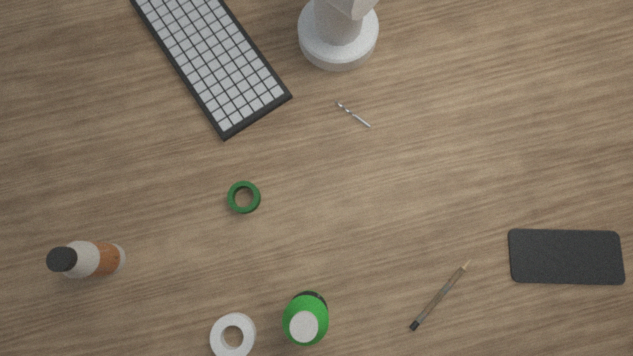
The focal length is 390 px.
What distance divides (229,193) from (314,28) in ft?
0.946

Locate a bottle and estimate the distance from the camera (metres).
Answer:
(306, 318), 0.410 metres

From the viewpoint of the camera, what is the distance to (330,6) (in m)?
0.512

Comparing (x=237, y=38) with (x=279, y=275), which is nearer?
(x=279, y=275)

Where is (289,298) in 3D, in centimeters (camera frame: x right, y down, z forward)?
(-3.9, 17.3, 55.5)

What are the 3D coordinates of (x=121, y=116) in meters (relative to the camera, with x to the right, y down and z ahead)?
(-0.311, -0.099, 0.617)

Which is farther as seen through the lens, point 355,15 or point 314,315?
point 355,15

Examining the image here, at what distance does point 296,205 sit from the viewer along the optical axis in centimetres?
58.3

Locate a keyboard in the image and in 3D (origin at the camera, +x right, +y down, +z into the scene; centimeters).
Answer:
[215,61], at (-16.2, -18.7, 61.7)

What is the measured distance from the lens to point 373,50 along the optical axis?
63.6cm

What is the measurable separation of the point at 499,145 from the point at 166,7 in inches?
22.97

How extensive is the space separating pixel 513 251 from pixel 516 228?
3.3 centimetres

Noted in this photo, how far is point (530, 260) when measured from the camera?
0.554 meters

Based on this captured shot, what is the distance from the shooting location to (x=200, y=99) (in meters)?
0.607

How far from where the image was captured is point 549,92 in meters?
0.617

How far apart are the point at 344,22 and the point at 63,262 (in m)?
0.472

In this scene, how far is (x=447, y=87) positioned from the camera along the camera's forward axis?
0.621 meters

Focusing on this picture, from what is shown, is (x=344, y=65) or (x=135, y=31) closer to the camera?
(x=344, y=65)

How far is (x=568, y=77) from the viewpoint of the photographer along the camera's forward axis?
62.2 cm
